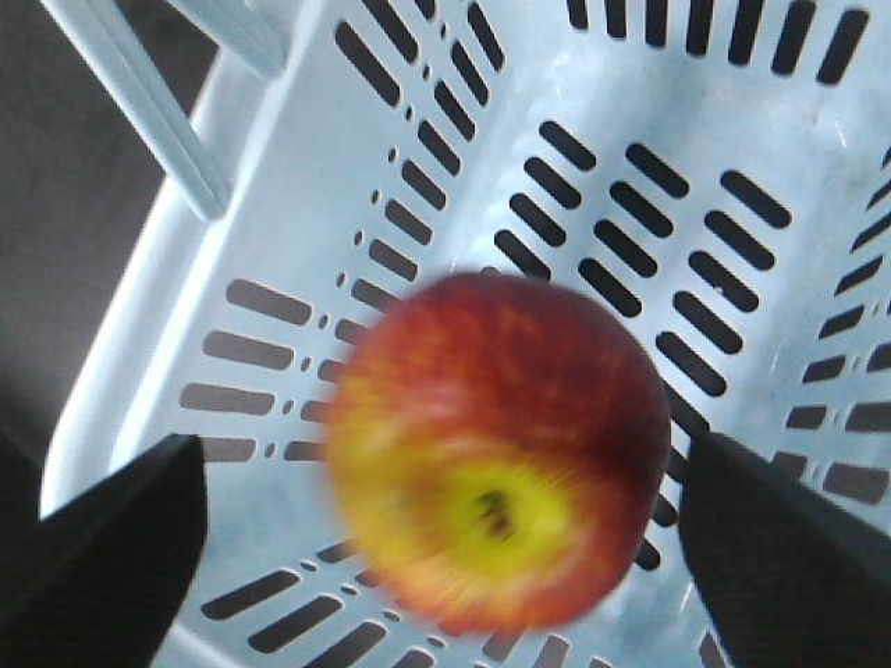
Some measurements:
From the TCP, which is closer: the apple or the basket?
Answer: The apple
